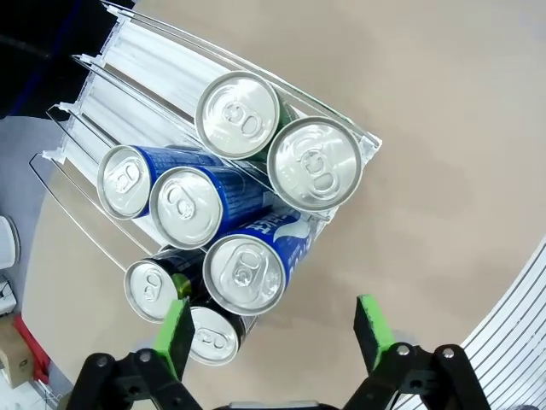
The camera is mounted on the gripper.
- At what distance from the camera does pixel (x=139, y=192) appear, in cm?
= 19.4
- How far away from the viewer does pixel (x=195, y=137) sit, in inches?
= 12.7
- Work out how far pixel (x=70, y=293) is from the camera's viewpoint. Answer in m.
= 0.413
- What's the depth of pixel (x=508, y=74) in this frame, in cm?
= 24.0
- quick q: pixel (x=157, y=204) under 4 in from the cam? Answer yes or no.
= no
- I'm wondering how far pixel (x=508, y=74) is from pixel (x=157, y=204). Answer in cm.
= 36.1
